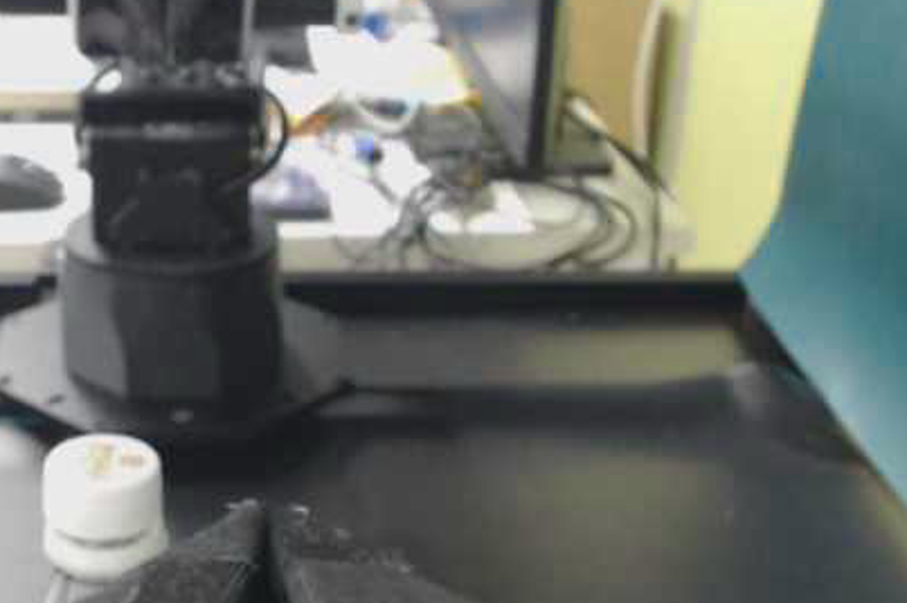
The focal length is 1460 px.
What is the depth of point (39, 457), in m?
0.810
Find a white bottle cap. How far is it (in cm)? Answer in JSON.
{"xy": [102, 496], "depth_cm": 37.9}
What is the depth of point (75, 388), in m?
0.825
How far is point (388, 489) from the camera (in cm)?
78.6
